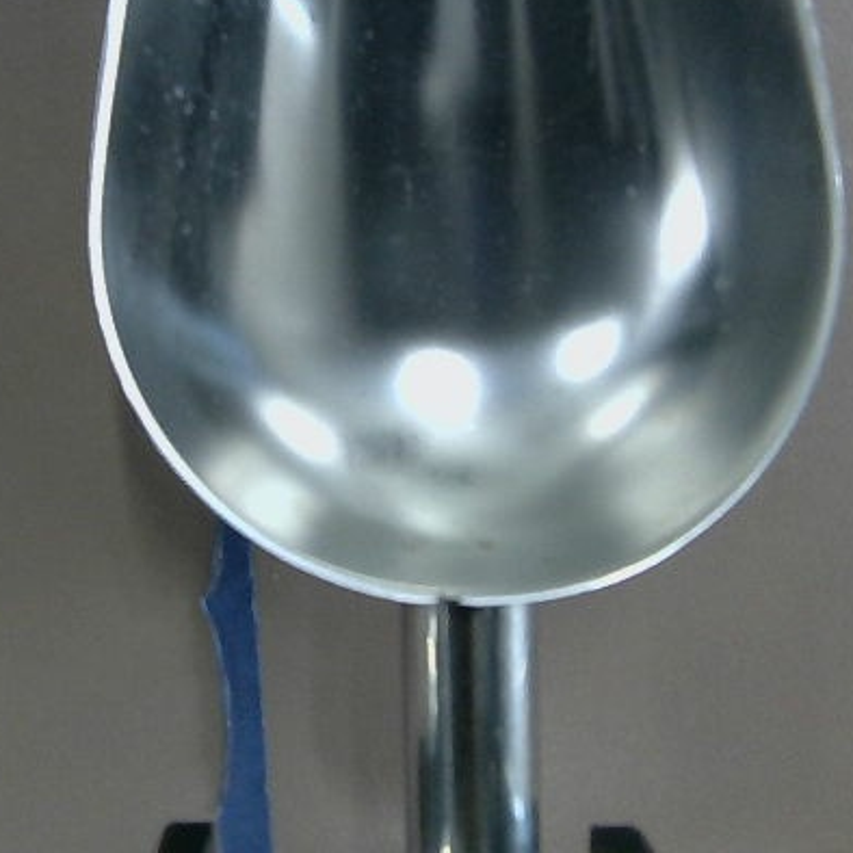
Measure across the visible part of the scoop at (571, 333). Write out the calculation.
True span ~ 11.7 cm
Edges: (105, 333), (828, 333)
Apparent span = 828 - 105 = 723 px
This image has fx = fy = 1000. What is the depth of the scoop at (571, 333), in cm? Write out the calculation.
Distance from the camera = focal length * true span / apparent span = 1000 * 11.7 / 723 = 16.2 cm
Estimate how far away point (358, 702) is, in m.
0.189
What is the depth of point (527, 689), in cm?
18.5
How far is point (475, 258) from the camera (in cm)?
15.2
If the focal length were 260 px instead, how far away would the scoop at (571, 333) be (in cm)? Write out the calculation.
Distance from the camera = focal length * true span / apparent span = 260 * 11.7 / 723 = 4.2 cm
